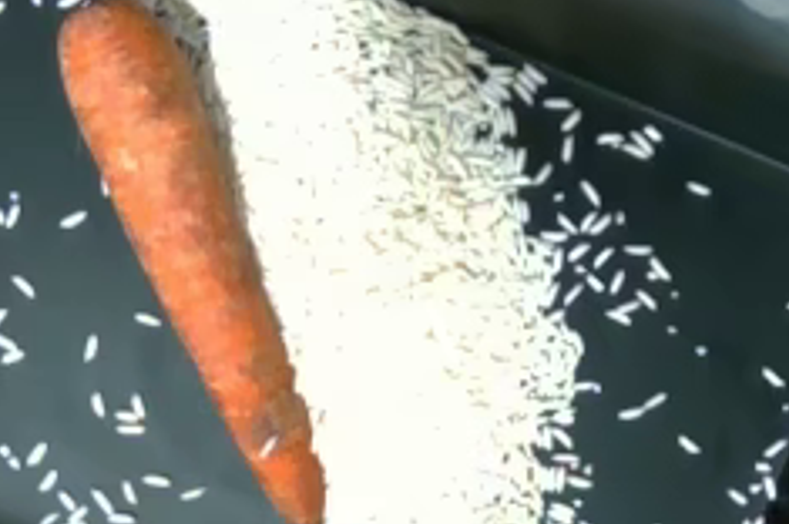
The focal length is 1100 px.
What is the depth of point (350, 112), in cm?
26.4
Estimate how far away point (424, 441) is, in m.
0.275
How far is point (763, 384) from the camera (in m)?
0.280
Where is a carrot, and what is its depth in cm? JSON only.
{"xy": [125, 72], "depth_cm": 23.5}
